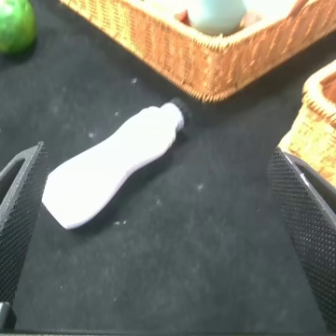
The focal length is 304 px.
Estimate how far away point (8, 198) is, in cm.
9.6
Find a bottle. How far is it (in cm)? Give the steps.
Location: (109, 168)
Edges: (50, 211), (181, 113)
Span in pixels = √((181 − 50)² + (211 − 113)²) = 164 px
Physical span ≈ 14.1 cm
Depth = focal length × physical span ÷ span in pixels = 304 × 14.1 ÷ 164 = 26.1 cm
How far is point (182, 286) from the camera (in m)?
0.209
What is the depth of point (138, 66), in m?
0.363
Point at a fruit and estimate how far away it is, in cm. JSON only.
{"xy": [7, 23], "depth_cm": 36.0}
